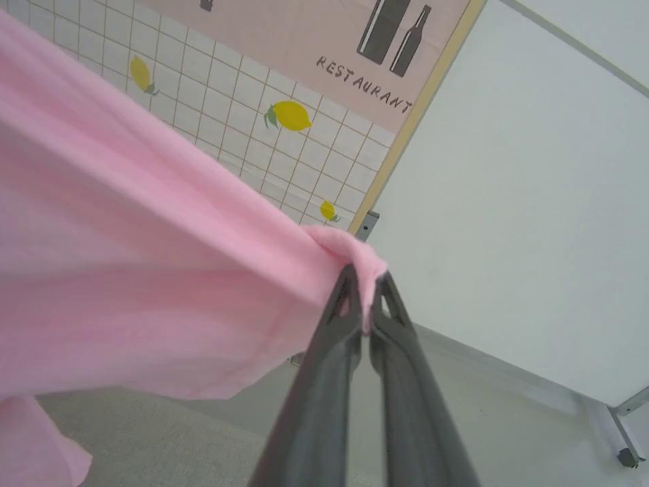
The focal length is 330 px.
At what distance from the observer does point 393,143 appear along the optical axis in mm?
595

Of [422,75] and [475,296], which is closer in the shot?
[422,75]

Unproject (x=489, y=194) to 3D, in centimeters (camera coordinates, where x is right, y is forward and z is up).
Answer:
(39.3, 76.3, 11.6)

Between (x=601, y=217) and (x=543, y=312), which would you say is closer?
(x=601, y=217)

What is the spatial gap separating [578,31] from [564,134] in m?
0.195

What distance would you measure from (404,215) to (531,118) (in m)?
0.346

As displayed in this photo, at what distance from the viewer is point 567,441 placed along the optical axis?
1.021m

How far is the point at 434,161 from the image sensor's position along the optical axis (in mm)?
750

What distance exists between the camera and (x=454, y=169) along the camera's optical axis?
749 mm

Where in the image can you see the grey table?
(157,432)

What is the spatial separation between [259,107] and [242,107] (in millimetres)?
33

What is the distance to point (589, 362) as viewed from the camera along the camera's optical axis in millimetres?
957

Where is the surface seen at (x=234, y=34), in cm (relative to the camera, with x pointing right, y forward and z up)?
(-14.6, 55.4, 34.2)

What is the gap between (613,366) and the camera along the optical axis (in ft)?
3.120

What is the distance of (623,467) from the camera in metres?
0.996

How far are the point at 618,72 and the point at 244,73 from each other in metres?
0.721

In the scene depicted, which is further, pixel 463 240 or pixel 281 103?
pixel 463 240

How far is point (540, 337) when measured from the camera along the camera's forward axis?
942mm
